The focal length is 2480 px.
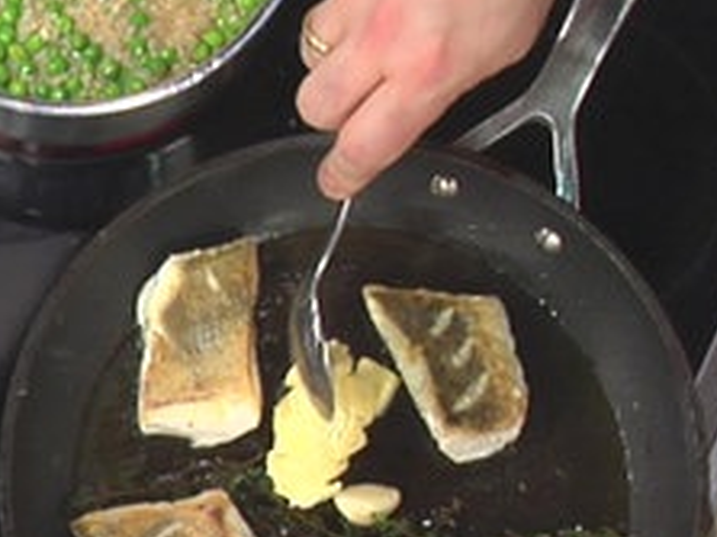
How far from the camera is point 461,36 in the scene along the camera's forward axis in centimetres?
145

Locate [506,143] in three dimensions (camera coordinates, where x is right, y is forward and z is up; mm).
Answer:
(98, 1660, 83)

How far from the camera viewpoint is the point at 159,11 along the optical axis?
5.28ft

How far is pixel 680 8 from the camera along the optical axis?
170cm

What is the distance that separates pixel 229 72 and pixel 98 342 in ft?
0.63

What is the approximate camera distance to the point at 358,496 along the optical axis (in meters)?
1.55

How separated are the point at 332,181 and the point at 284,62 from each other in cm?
20

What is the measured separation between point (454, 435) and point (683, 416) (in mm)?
141

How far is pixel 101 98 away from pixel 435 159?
0.71 ft

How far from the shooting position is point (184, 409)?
154cm

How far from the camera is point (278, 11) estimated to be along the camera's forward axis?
162 cm

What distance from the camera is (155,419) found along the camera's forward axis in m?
1.55

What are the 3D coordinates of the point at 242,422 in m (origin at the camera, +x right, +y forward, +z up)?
(-0.07, 1.55, -0.10)

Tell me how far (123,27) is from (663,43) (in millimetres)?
371

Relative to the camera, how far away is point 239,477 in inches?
61.8

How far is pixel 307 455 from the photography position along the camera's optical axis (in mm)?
1547

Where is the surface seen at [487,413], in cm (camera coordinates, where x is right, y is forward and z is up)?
(8, 157, -9)

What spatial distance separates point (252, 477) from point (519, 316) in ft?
0.68
